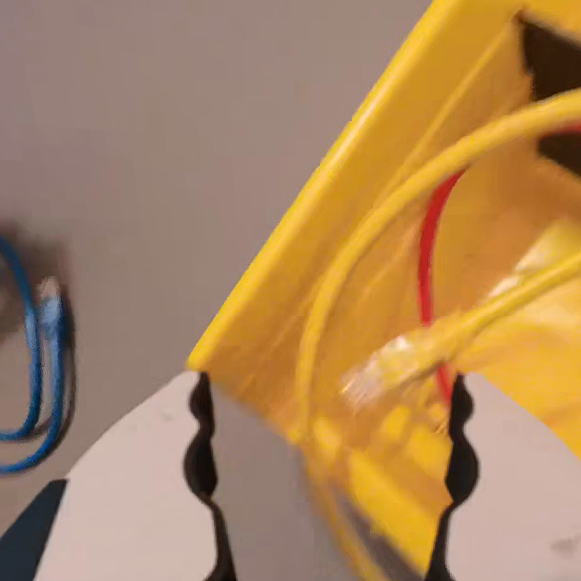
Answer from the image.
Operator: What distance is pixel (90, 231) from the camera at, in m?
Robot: 0.338 m.
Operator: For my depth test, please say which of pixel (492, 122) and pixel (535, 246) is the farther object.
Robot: That's pixel (535, 246).
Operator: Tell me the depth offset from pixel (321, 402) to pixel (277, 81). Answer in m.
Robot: About 0.107 m.
